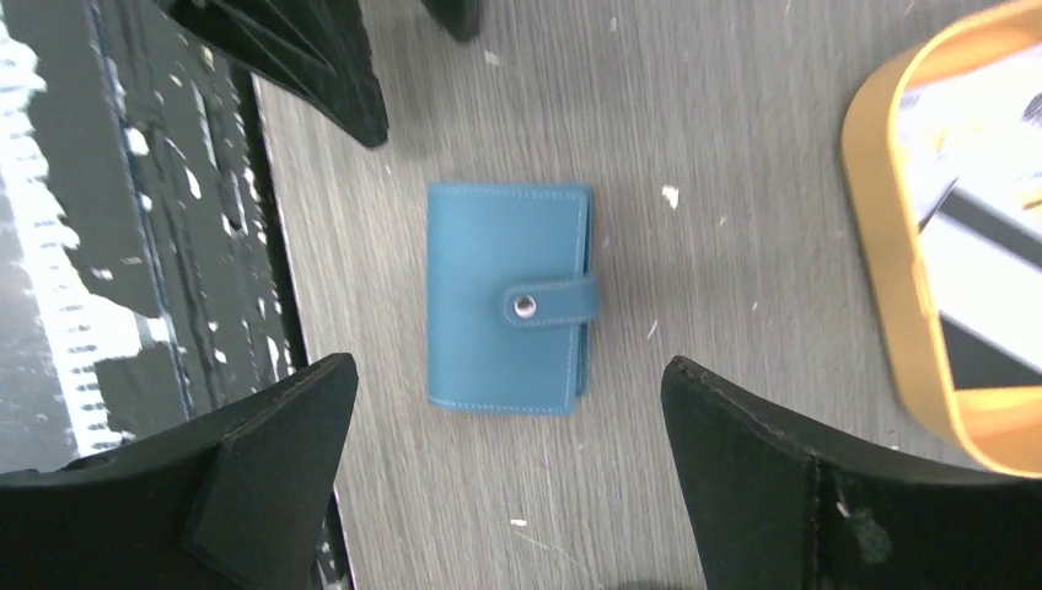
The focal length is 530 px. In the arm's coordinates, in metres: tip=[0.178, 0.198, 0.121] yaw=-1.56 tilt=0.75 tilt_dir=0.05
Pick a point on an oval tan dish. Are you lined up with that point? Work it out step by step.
Oval tan dish: at (871, 246)
Where the gripper would land if lowered straight down: (513, 317)
Offset right in the picture ≈ 0.160 m
Offset up in the picture ≈ 0.031 m
Picture right, in the arm's axes = (cos(yaw), sin(yaw)) = (cos(-1.56), sin(-1.56)) = (0.011, -1.000)
Picture up, in the arm's axes = (-sin(yaw), cos(yaw)) = (1.000, 0.011)
Move = offset right × picture right + offset up × picture up = 0.160 × (0.011, -1.000) + 0.031 × (1.000, 0.011) = (0.033, -0.160) m
Goal = tip + move = (0.178, 0.198) + (0.033, -0.160) = (0.211, 0.038) m
Length of the move = √(0.033² + (-0.160)²) = 0.163 m
Lined up (within 0.02 m)? 0.163 ≥ 0.02, so no
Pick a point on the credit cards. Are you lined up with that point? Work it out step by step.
Credit cards: at (983, 264)
Where the gripper would land if lowered straight down: (513, 317)
Offset right in the picture ≈ 0.206 m
Offset up in the picture ≈ 0.024 m
Picture right, in the arm's axes = (cos(yaw), sin(yaw)) = (cos(-1.56), sin(-1.56)) = (0.011, -1.000)
Picture up, in the arm's axes = (-sin(yaw), cos(yaw)) = (1.000, 0.011)
Move = offset right × picture right + offset up × picture up = 0.206 × (0.011, -1.000) + 0.024 × (1.000, 0.011) = (0.026, -0.206) m
Goal = tip + move = (0.178, 0.198) + (0.026, -0.206) = (0.204, -0.008) m
Length of the move = √(0.026² + (-0.206)²) = 0.208 m
Lined up (within 0.02 m)? 0.208 ≥ 0.02, so no
